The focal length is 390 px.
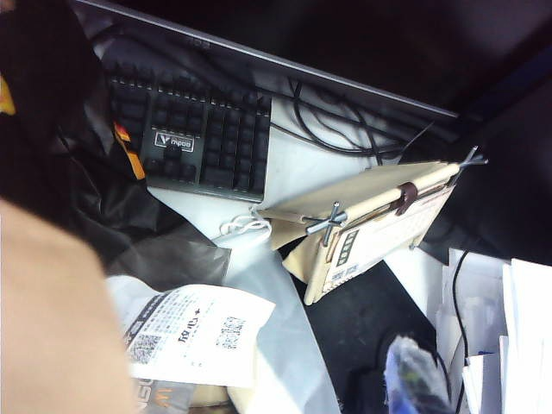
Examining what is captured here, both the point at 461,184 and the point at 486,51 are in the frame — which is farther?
the point at 461,184

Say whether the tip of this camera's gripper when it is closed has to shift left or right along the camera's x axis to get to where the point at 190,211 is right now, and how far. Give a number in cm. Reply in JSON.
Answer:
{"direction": "left", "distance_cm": 9.9}

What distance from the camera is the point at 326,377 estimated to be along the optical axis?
453mm

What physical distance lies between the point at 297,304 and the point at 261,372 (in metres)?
0.084

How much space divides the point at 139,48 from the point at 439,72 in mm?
354

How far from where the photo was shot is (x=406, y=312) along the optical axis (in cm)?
52.3

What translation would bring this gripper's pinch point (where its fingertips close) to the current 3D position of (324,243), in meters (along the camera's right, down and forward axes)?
(0.051, 0.000, 0.283)

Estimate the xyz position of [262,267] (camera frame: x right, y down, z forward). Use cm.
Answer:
(-2.2, 7.5, 47.1)

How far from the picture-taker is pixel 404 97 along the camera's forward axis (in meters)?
0.449

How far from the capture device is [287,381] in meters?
0.437

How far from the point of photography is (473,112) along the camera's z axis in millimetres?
456

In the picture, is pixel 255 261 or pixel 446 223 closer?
pixel 255 261

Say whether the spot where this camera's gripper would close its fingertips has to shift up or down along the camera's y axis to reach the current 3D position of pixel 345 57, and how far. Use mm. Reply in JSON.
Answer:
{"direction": "up", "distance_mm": 186}

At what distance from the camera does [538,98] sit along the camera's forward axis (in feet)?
1.223

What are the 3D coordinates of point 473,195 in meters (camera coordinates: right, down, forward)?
(0.254, -0.014, 0.521)

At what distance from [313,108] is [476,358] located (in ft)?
1.228

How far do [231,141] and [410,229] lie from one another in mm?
243

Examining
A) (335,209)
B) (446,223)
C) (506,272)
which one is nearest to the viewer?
(335,209)

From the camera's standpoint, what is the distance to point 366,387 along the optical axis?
44.5 centimetres

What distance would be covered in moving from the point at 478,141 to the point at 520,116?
0.054 meters

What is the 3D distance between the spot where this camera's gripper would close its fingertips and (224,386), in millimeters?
349

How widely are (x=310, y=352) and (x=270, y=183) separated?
215 mm

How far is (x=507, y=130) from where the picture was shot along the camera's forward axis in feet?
1.373

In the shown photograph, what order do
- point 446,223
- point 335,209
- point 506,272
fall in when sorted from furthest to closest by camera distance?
point 446,223, point 506,272, point 335,209

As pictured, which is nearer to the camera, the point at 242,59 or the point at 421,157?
the point at 242,59

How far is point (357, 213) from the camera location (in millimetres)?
369

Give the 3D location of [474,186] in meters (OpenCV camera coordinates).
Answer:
(0.250, -0.024, 0.509)
